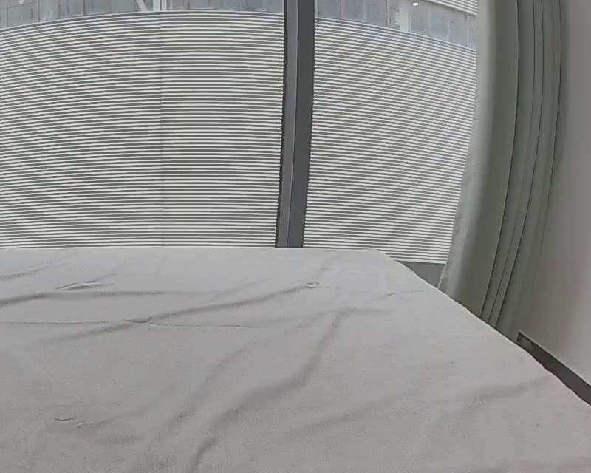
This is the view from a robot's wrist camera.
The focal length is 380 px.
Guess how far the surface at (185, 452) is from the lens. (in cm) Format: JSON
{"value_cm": 39.3}
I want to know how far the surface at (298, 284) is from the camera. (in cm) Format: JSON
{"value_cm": 105.9}
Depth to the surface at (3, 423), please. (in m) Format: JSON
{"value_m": 0.364}
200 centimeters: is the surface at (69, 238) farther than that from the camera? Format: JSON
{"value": false}
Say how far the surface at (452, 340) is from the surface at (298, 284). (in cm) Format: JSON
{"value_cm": 41.6}
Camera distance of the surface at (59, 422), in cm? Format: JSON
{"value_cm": 39.6}
